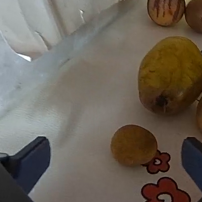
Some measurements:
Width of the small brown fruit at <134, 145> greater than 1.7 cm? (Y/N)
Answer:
Y.
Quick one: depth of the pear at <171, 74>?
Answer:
~19.2 cm.
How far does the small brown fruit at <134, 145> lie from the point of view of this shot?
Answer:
~16.7 cm.
